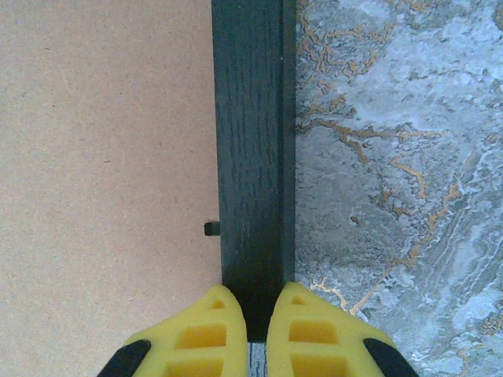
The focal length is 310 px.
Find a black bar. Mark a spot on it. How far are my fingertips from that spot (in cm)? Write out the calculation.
Where the fingertips would meet: pixel (256, 305), depth ~ 9.3 cm
Black bar: pixel (254, 31), depth ~ 8.1 cm
Forward = object depth - fingertip depth = 8.1 - 9.3 = -1.2 cm
Right of the fingertips ~ -0.1 cm
Down from the fingertips ~ -7.8 cm
Distance = sqrt(forward**2 + right**2 + down**2) = sqrt((-1.2)**2 + (-0.1)**2 + (-7.8)**2) = 7.9 cm
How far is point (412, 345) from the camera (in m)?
0.10
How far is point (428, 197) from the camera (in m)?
0.10
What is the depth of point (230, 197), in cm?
9.0
